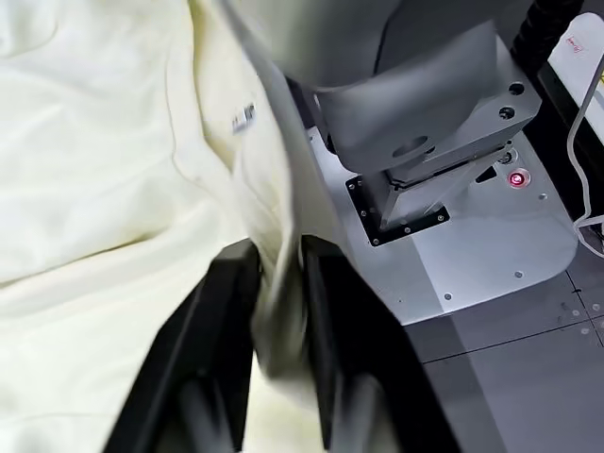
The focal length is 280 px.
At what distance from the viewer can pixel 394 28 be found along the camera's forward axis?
0.083m

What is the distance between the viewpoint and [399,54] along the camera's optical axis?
0.094 meters

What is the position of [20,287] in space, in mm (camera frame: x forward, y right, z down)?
(149, -148, 25)

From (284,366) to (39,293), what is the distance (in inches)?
5.80

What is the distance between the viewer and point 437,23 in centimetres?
8.8

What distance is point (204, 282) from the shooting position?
67 millimetres

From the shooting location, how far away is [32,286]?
0.147 meters

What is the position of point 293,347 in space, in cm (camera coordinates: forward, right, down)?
(7.9, -0.2, 3.0)

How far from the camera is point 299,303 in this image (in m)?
0.080

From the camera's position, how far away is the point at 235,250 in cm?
7.7

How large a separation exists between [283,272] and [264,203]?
0.028 m

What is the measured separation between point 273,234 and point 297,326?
28mm

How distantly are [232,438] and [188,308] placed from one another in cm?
3.1

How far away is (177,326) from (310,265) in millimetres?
33

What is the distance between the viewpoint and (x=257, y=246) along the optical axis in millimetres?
81

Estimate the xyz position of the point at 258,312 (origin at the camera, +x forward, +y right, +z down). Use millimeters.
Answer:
(74, -11, 19)

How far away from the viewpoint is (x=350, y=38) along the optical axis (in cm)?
8.1
